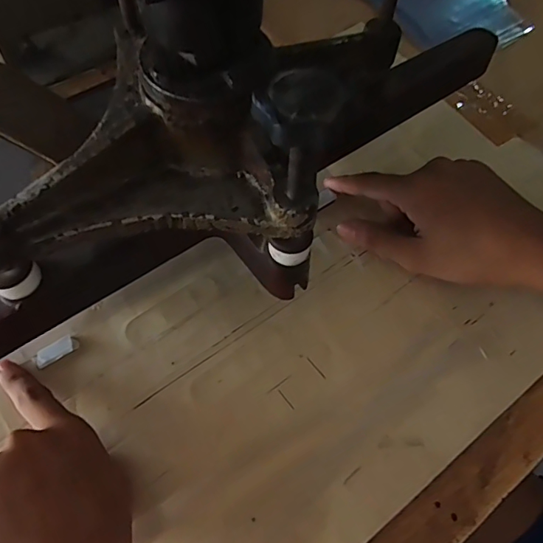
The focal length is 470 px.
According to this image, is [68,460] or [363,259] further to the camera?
[363,259]

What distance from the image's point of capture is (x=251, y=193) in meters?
0.22

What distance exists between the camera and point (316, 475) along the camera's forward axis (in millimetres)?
268

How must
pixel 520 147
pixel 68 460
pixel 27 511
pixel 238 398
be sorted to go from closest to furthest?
pixel 27 511 < pixel 68 460 < pixel 238 398 < pixel 520 147

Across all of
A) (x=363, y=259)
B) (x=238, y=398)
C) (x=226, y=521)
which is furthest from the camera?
(x=363, y=259)

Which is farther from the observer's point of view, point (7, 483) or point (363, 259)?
point (363, 259)

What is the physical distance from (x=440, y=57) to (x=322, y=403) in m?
0.26

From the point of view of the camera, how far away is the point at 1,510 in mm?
193

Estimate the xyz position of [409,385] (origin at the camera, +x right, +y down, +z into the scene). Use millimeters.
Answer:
(86, 71, 296)

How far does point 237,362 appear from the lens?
0.30 m

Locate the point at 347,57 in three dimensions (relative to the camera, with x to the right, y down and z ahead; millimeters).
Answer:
(42, -118, 261)

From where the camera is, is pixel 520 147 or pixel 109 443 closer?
pixel 109 443

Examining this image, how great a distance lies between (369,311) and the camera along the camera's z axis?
323 mm

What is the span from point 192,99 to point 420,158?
24.1 centimetres

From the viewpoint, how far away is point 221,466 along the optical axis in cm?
26.7

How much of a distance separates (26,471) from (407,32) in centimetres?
47.1

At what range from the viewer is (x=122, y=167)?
22.4cm

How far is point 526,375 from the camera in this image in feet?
0.98

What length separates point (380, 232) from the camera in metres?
0.33

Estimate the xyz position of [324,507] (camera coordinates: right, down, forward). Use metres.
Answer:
(0.029, 0.129, 0.260)

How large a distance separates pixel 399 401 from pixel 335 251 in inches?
4.46

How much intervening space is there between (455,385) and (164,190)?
0.688 feet

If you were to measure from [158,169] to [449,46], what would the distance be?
245 millimetres
